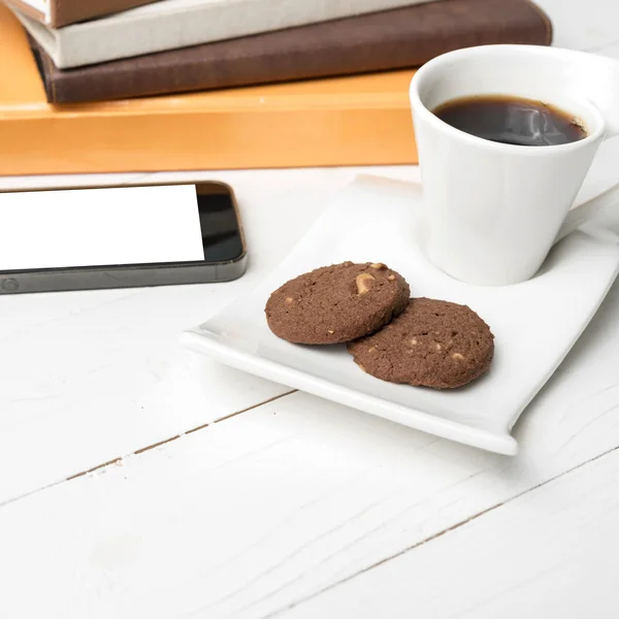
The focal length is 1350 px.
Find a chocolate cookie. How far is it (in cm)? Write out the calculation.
Pixel: (428, 346)
Edges: (352, 354), (493, 339)
Size in the image = √((493 − 352)² + (354 − 339)²) = 142 px
Physical size ≈ 4.8 cm
Depth = focal length × physical size ÷ size in the image = 1350 × 4.8 ÷ 142 = 45.6 cm
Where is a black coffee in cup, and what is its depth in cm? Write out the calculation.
Pixel: (512, 121)
Edges: (434, 109), (586, 131)
Size in the image = √((586 − 434)² + (131 − 109)²) = 154 px
Physical size ≈ 5.8 cm
Depth = focal length × physical size ÷ size in the image = 1350 × 5.8 ÷ 154 = 50.8 cm
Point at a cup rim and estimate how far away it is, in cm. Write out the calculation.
Pixel: (483, 141)
Edges: (413, 77), (605, 131)
Size in the image = √((605 − 413)² + (131 − 77)²) = 199 px
Physical size ≈ 7.2 cm
Depth = focal length × physical size ÷ size in the image = 1350 × 7.2 ÷ 199 = 48.8 cm
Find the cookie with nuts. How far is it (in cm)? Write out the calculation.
Pixel: (336, 303)
Edges: (266, 319), (409, 288)
Size in the image = √((409 − 266)² + (319 − 288)²) = 146 px
Physical size ≈ 5.1 cm
Depth = focal length × physical size ÷ size in the image = 1350 × 5.1 ÷ 146 = 47.2 cm
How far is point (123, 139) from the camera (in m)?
0.595
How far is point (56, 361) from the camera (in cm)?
49.5
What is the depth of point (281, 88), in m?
0.609
